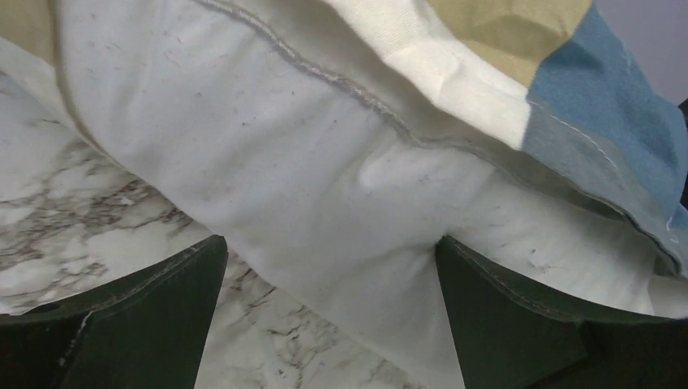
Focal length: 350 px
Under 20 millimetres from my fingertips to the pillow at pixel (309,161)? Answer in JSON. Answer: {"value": false}
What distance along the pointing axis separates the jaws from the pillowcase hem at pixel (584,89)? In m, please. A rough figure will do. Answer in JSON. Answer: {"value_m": 0.02}
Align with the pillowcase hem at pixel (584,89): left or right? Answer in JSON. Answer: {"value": "right"}
